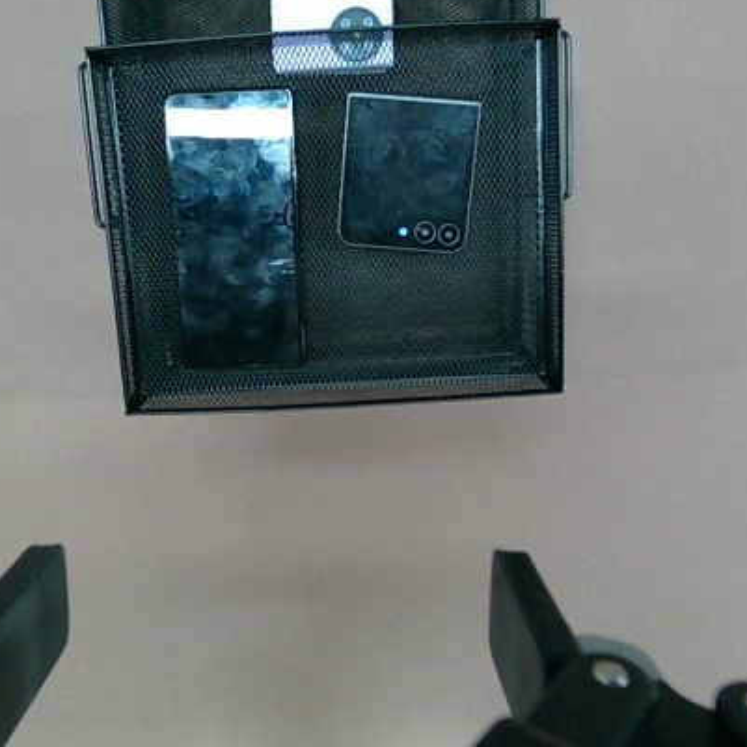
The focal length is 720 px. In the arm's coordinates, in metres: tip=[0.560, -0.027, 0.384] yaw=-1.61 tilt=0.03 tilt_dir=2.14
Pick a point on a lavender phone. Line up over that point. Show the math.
Lavender phone: pixel (332, 0)
Going straight down, the gripper lands at: (324, 315)
Offset right in the image ≈ 0.009 m
Offset up in the image ≈ 0.207 m
Image right, in the arm's axes = (cos(yaw), sin(yaw)) = (cos(-1.61), sin(-1.61)) = (-0.039, -0.999)
Image up, in the arm's axes = (-sin(yaw), cos(yaw)) = (0.999, -0.039)
Move = offset right * image right + offset up * image up = 0.009 * (-0.039, -0.999) + 0.207 * (0.999, -0.039) = (0.206, -0.017) m
Target = tip + move = (0.560, -0.027) + (0.206, -0.017) = (0.766, -0.044) m
Distance to move = sqrt(0.206^2 + (-0.017)^2) = 0.207 m
Lined up before moving (within 0.02 m)? 0.207 >= 0.02, so no
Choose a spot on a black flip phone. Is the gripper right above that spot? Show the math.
Black flip phone: pixel (407, 170)
Going straight down, the gripper lands at: (324, 315)
Offset right in the image ≈ 0.050 m
Offset up in the image ≈ 0.101 m
Image right, in the arm's axes = (cos(yaw), sin(yaw)) = (cos(-1.61), sin(-1.61)) = (-0.039, -0.999)
Image up, in the arm's axes = (-sin(yaw), cos(yaw)) = (0.999, -0.039)
Move = offset right * image right + offset up * image up = 0.050 * (-0.039, -0.999) + 0.101 * (0.999, -0.039) = (0.099, -0.054) m
Target = tip + move = (0.560, -0.027) + (0.099, -0.054) = (0.659, -0.081) m
Distance to move = sqrt(0.099^2 + (-0.054)^2) = 0.113 m
Lined up (within 0.02 m)? 0.113 >= 0.02, so no
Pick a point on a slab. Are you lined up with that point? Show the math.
Slab: pixel (231, 226)
Going straight down, the gripper lands at: (324, 315)
Offset right in the image ≈ -0.049 m
Offset up in the image ≈ 0.071 m
Image right, in the arm's axes = (cos(yaw), sin(yaw)) = (cos(-1.61), sin(-1.61)) = (-0.039, -0.999)
Image up, in the arm's axes = (-sin(yaw), cos(yaw)) = (0.999, -0.039)
Move = offset right * image right + offset up * image up = -0.049 * (-0.039, -0.999) + 0.071 * (0.999, -0.039) = (0.073, 0.046) m
Target = tip + move = (0.560, -0.027) + (0.073, 0.046) = (0.633, 0.019) m
Distance to move = sqrt(0.073^2 + 0.046^2) = 0.086 m
Lined up (within 0.02 m)? 0.086 >= 0.02, so no
